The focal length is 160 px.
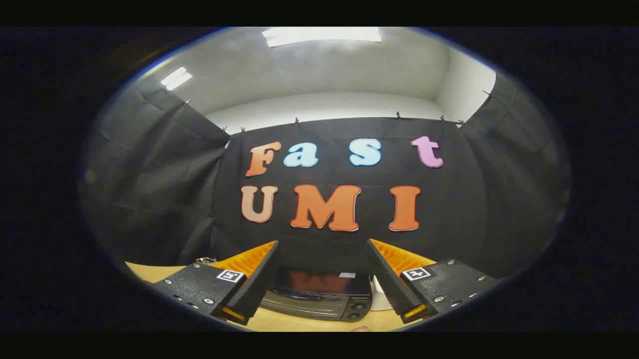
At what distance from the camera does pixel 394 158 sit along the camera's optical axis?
89.0 centimetres

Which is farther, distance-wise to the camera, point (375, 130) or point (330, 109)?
point (330, 109)

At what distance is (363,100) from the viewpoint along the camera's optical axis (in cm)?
182.3

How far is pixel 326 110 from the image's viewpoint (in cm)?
178.2

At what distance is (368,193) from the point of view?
0.86 metres

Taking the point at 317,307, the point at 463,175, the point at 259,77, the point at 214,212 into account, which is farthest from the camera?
the point at 259,77

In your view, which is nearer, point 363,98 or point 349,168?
point 349,168

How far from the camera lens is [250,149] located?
1.15 m

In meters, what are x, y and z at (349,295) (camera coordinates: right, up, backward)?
(0.076, -0.380, -0.381)

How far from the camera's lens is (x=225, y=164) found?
1.14 metres

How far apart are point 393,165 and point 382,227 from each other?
0.40 m

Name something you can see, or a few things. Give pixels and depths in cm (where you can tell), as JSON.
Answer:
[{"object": "oven", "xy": [319, 299], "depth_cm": 36.2}, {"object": "wooden table", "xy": [150, 271]}]

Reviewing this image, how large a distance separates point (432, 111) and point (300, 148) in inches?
81.65

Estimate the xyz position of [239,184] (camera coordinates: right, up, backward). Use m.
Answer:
(-0.606, 0.016, -1.062)

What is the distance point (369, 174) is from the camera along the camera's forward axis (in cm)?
89.3

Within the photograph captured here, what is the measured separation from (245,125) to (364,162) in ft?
5.63

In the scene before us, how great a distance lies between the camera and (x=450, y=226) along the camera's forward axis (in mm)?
697

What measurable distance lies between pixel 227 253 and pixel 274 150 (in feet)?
3.00
